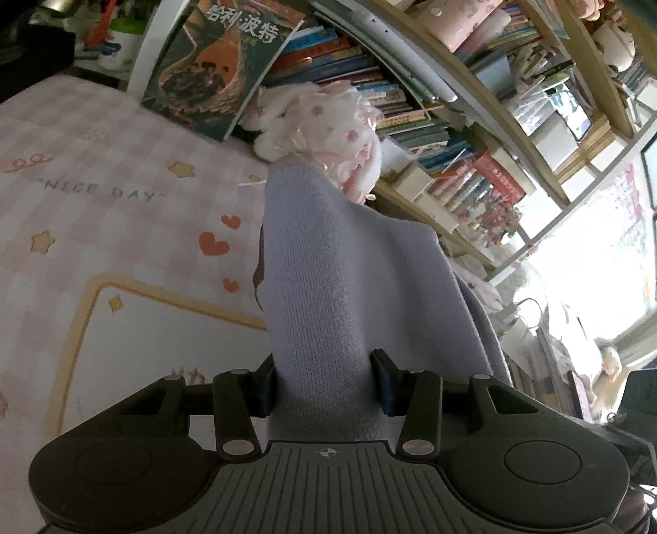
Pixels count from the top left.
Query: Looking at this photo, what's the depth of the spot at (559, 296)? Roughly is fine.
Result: approx. 1.21 meters
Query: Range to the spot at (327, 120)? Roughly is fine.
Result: approx. 0.39 meters
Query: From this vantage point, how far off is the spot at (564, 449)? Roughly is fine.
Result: approx. 0.05 meters
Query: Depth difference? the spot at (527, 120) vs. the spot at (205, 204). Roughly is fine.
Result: approx. 0.11 meters
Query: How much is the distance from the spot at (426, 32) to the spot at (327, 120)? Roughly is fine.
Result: approx. 0.23 meters
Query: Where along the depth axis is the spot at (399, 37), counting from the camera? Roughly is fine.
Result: approx. 0.36 meters
